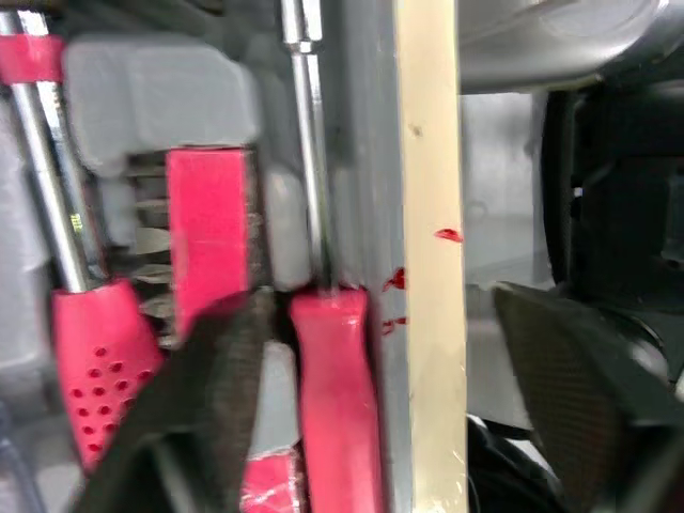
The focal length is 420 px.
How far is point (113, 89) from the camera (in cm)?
8.3
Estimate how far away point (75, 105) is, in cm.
8.1
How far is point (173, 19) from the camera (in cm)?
8.5
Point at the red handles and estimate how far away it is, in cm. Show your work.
Pixel: (330, 416)
Opposite edges: (301, 406), (377, 399)
Apparent span = sqrt((377 - 301)^2 + (406 - 399)^2) = 76 px
True span: about 2.0 cm
Depth = focal length * true span / apparent span = 420 * 2.0 / 76 = 11.1 cm
